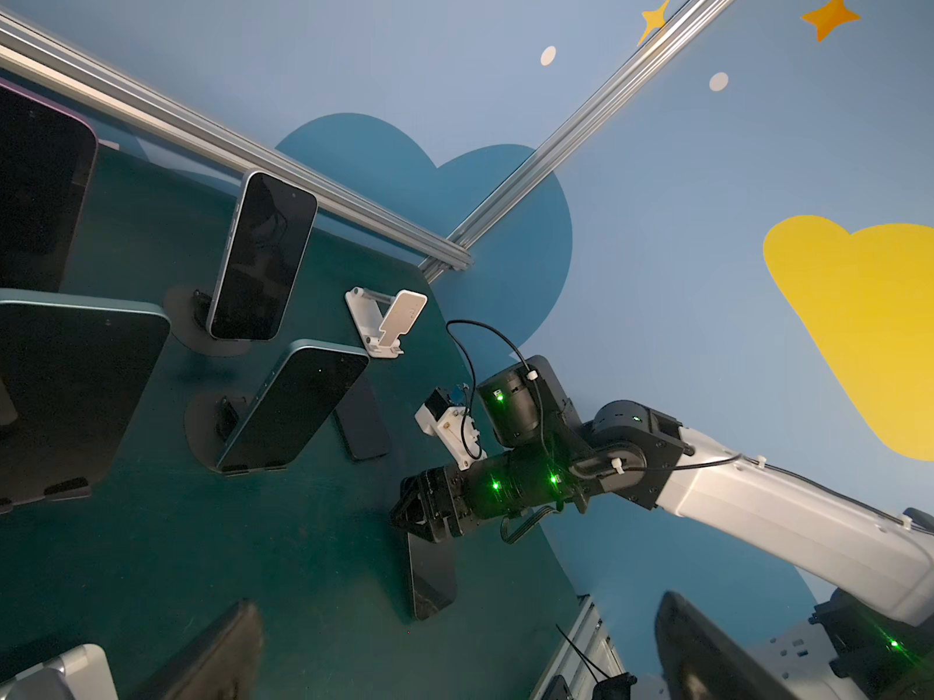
> Longest side of the dark phone seen at x=274, y=220 — how long? A rough figure will do. Answer in a sentence.
That's around 5 inches.
> Let me check the distance from the dark phone seen at x=274, y=220 to the grey stand seen at x=188, y=331. A rough figure will do. Answer in a sentence.
They're about 5 inches apart.
> Report the point-to-point distance between the teal phone seen at x=316, y=373 and the white stand seen at x=382, y=331. A rough figure will do. Tell me briefly.
Around 12 inches.
